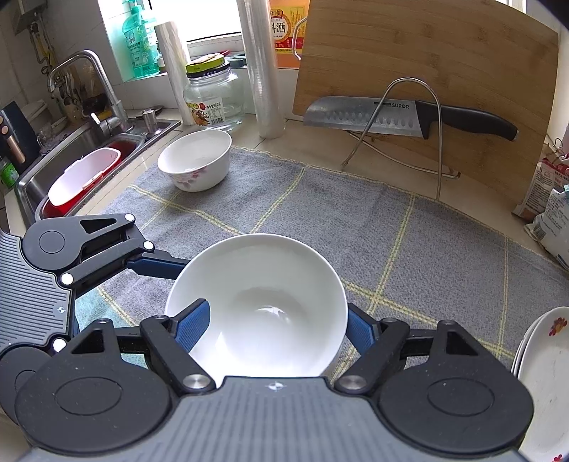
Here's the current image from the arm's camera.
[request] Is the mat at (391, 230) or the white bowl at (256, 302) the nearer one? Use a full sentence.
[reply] Of the mat at (391, 230) and the white bowl at (256, 302), the camera is closer to the white bowl.
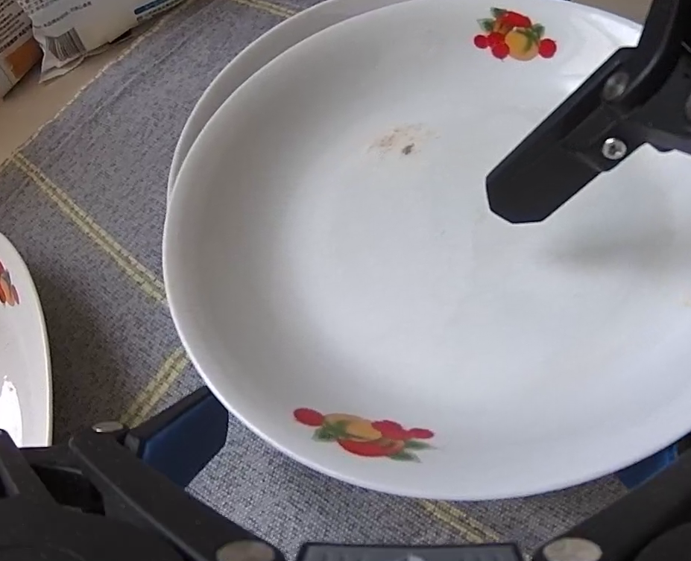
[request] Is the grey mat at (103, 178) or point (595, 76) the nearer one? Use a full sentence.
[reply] Of the grey mat at (103, 178) and point (595, 76), the camera is closer to point (595, 76).
